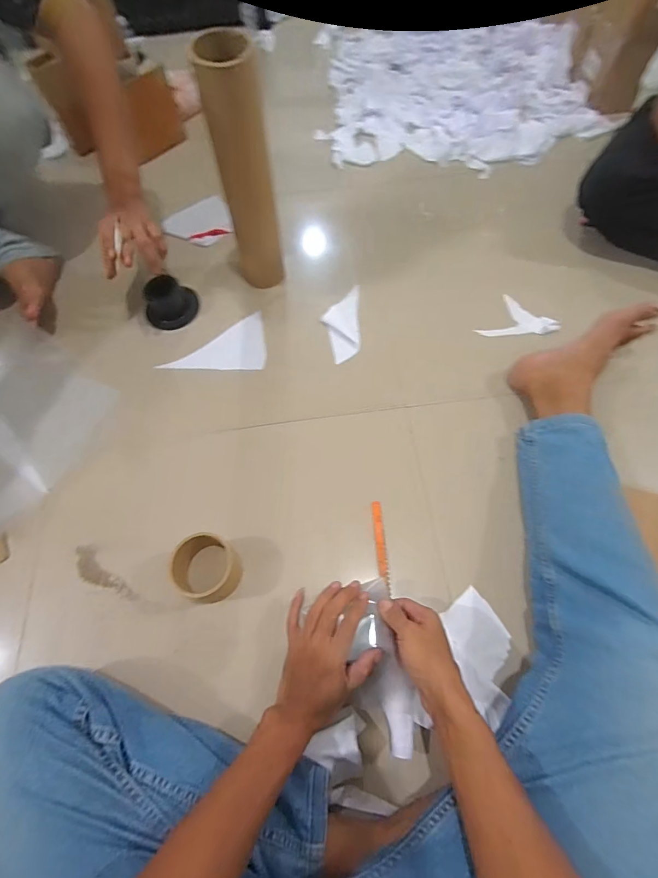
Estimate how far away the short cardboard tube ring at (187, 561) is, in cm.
55.7
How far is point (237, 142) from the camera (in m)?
0.603
